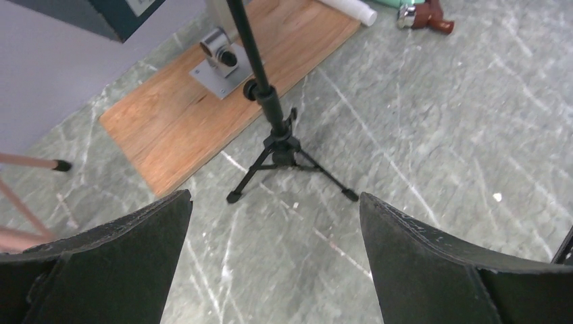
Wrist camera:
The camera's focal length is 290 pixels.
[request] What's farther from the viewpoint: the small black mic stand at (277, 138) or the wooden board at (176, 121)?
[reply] The wooden board.
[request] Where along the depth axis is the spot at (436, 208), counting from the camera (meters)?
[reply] 0.352 meters.
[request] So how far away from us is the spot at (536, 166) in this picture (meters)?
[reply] 0.355 meters.
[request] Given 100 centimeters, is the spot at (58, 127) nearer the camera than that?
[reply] Yes.
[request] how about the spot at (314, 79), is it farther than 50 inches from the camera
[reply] No.
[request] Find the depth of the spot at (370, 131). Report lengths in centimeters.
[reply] 41.7 centimeters.
